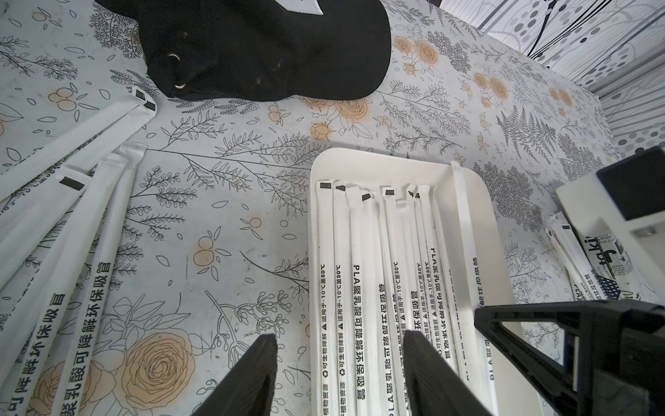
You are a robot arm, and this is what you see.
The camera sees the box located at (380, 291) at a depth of 20 cm.
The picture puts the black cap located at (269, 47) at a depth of 18 cm.
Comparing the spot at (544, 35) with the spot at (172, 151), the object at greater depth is the spot at (544, 35).
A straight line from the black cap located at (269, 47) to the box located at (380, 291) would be 20 cm long.
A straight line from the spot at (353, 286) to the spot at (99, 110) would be 22 cm long.
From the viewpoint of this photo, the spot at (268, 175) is 20 cm away.
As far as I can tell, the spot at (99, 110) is 17 cm from the camera.
